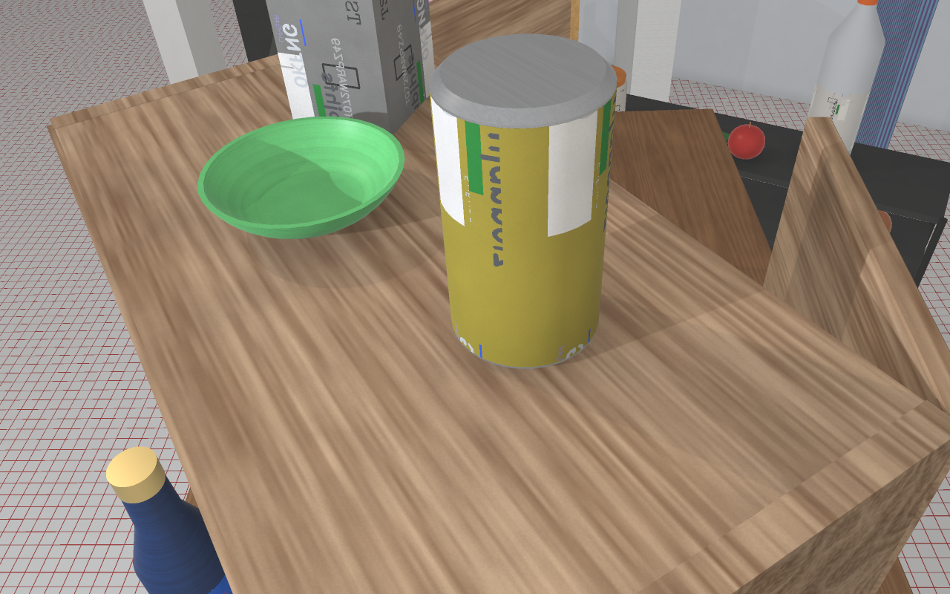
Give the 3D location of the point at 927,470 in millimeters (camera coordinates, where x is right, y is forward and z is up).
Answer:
(175, 301, -67)

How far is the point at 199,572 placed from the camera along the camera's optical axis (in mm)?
518

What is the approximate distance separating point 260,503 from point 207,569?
0.909ft

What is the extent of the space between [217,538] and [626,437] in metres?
0.155

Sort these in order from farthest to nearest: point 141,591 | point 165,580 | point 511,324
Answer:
point 141,591, point 165,580, point 511,324

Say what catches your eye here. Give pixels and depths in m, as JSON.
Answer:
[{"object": "bowl", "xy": [302, 177], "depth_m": 0.445}]

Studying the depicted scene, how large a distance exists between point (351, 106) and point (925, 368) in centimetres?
33.7

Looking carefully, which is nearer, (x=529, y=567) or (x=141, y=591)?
(x=529, y=567)

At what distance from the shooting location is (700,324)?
0.345 meters

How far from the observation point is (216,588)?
1.763 ft

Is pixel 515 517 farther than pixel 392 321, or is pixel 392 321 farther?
pixel 392 321

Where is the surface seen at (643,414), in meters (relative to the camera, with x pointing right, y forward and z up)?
(0.067, 0.309, -0.047)

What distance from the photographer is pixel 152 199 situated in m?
0.442

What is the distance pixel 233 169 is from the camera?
431 millimetres

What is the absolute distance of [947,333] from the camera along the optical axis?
6.666 ft

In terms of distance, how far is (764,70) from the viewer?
2.973 m

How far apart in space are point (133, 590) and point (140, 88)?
241.9 centimetres

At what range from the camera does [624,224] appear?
1.320 ft
